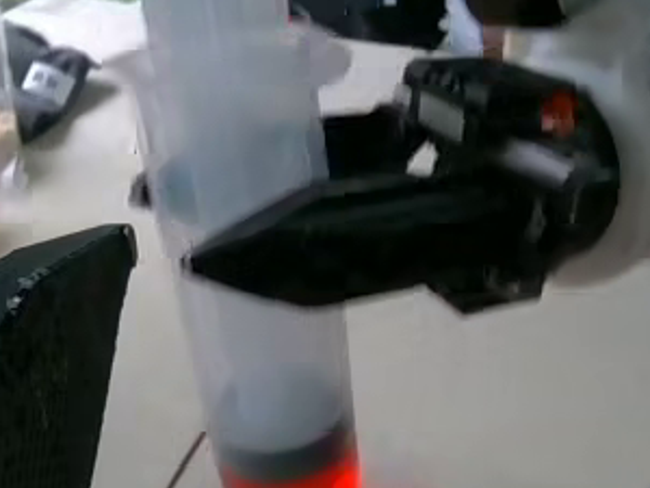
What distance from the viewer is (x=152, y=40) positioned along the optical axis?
0.161 m

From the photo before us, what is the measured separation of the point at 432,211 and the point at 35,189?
384 mm

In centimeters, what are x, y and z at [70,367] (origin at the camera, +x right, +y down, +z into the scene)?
(-2.4, 1.2, 8.3)

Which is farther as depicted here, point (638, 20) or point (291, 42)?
point (638, 20)

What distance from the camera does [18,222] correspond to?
1.577 ft

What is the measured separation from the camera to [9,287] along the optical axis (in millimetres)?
77

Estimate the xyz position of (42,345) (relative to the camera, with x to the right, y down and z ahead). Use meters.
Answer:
(-0.025, 0.009, 0.077)

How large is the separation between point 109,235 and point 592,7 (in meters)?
0.145

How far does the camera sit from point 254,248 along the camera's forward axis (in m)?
0.166

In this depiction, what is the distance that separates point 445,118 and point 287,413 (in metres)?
0.078

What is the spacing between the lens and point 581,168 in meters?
0.175

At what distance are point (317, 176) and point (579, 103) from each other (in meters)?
0.070

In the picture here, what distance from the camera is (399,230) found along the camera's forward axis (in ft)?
0.570

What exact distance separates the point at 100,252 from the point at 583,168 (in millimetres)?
114

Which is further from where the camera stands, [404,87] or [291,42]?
[404,87]

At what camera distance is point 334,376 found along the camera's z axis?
0.201 m

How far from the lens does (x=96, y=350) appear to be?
9.0 centimetres

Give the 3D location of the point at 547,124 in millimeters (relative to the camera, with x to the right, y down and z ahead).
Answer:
(52, -28, 197)

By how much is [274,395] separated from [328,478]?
0.030 m

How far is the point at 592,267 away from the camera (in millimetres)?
217
